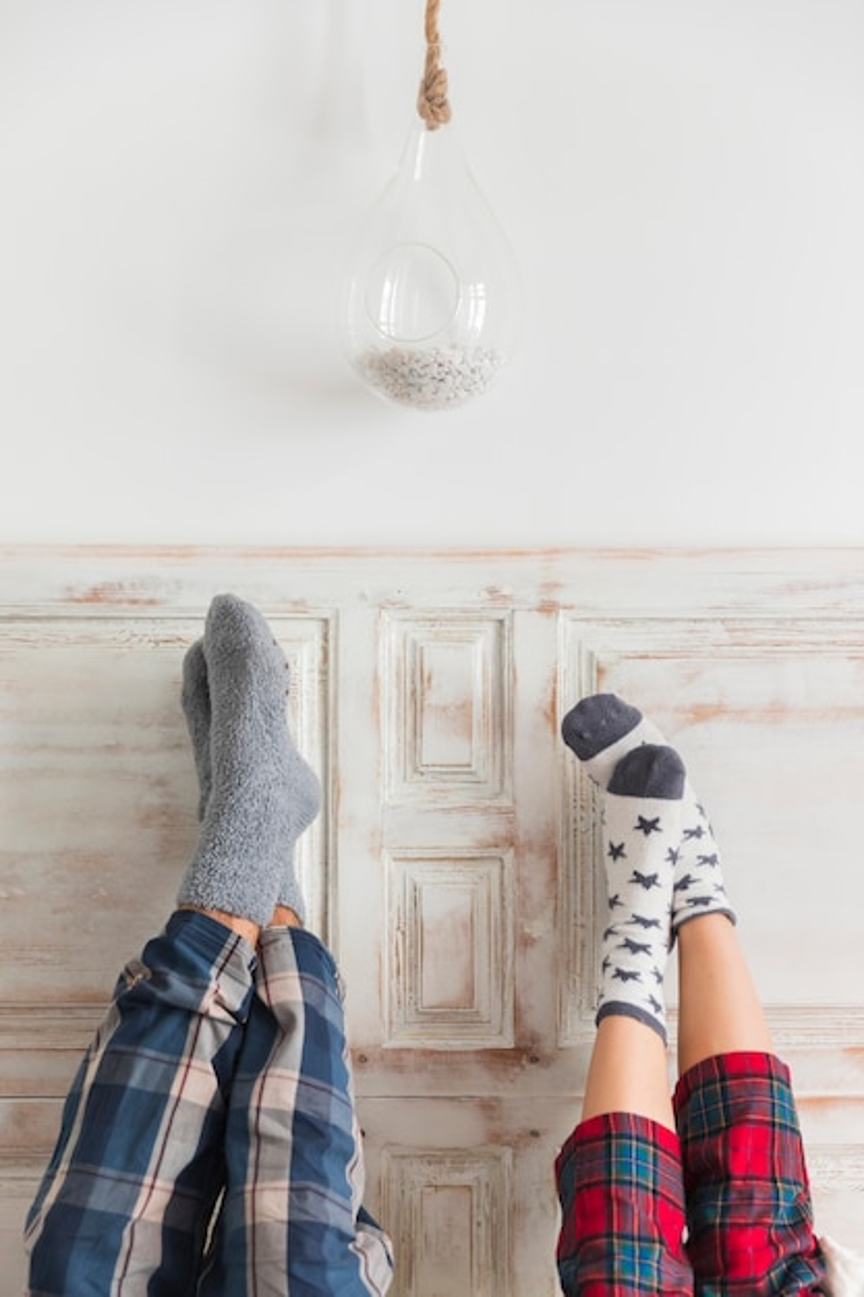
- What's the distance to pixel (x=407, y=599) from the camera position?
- 1.46 m
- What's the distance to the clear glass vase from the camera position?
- 1.37 m
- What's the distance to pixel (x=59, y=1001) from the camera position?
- 1.46 m
